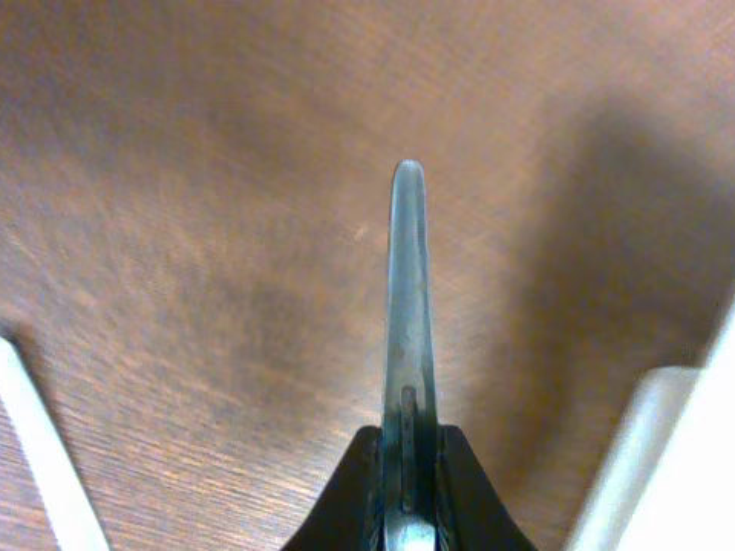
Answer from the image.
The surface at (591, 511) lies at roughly 16.6 cm from the camera.
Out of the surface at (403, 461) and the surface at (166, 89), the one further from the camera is the surface at (166, 89).
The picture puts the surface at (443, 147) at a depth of 14.6 cm.
